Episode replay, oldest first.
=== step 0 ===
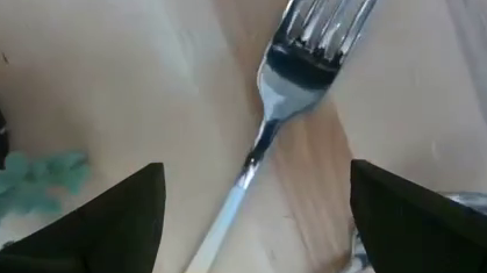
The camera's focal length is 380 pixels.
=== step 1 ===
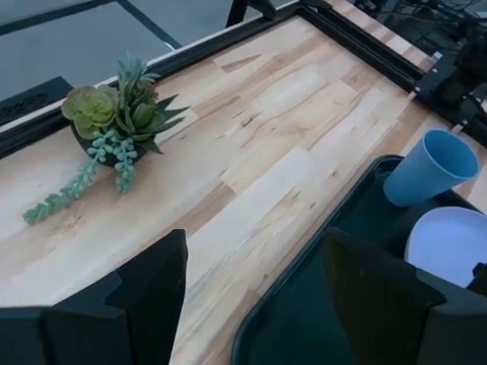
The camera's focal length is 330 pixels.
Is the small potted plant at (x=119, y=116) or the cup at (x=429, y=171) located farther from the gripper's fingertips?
cup
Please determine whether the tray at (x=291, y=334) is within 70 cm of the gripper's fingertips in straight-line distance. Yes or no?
yes
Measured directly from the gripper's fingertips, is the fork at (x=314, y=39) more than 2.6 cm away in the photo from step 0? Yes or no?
yes
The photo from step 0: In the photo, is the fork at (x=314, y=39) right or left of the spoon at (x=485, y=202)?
left
